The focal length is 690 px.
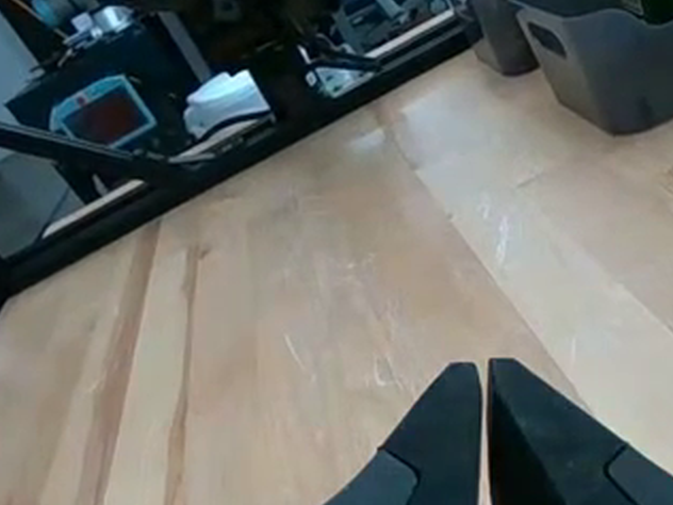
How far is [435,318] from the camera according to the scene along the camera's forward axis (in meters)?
0.359

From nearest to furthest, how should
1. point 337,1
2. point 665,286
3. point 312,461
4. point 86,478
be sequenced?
1. point 665,286
2. point 312,461
3. point 86,478
4. point 337,1

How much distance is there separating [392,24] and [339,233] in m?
2.870

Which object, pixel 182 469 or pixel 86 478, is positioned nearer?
pixel 182 469

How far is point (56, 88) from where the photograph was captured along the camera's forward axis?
2.737 m

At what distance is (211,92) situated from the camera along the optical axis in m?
2.518

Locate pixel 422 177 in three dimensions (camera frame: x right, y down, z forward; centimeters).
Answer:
(6.5, -5.5, 50.6)

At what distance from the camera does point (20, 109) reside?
108.31 inches

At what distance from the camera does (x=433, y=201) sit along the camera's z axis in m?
0.466

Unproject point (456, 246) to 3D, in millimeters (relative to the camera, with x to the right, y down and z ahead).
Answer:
(72, -4, 405)

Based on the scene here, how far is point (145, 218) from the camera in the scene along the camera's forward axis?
0.737m

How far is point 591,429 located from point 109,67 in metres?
2.890

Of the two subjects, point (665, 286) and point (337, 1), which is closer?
point (665, 286)

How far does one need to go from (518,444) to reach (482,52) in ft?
1.985

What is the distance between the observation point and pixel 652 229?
1.076 feet

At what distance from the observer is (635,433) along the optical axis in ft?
0.789

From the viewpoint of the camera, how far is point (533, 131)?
480 mm

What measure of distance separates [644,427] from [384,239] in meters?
0.243

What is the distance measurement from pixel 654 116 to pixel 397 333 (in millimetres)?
206

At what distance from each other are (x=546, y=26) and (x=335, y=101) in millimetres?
314

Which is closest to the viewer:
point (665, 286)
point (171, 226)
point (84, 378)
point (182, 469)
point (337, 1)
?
point (665, 286)

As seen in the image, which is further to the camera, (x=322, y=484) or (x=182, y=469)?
(x=182, y=469)

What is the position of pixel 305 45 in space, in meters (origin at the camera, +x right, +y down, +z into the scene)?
(-0.029, -0.209, 0.711)
